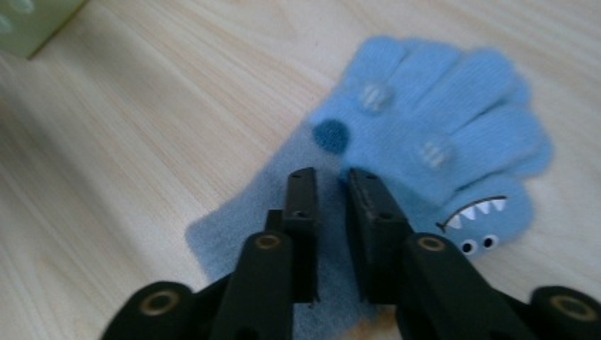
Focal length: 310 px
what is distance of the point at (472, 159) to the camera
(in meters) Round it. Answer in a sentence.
The depth is 0.11 m.

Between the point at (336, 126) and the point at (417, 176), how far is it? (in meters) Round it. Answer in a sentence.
That's roughly 0.03 m.

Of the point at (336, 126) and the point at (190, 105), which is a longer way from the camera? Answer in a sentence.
I think the point at (190, 105).

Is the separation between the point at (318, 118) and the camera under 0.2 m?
yep

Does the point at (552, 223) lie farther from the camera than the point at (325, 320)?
yep

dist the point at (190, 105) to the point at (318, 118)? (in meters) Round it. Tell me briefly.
Estimated: 0.09 m.

